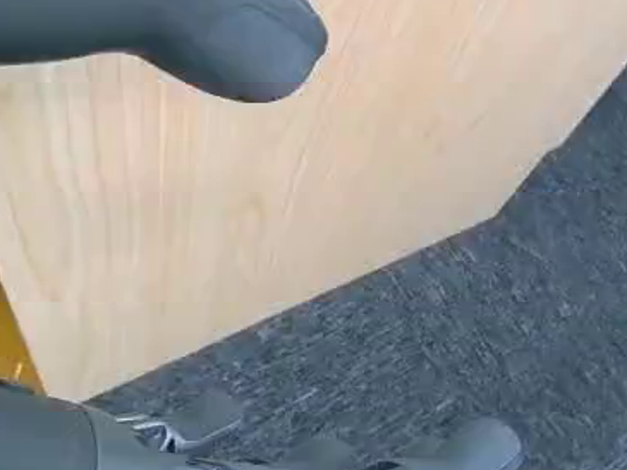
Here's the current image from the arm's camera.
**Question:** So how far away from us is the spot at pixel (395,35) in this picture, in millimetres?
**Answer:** I'd say 497 mm.

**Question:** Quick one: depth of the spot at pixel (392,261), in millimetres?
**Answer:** 969 mm, roughly.

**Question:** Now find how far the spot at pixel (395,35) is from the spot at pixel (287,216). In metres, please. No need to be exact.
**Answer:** Estimated: 0.22 m.

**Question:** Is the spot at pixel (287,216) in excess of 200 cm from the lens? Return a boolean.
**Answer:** False

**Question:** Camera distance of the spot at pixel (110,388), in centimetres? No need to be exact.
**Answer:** Close to 81 cm.

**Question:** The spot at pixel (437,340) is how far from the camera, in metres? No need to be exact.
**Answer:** 0.93 m, roughly.

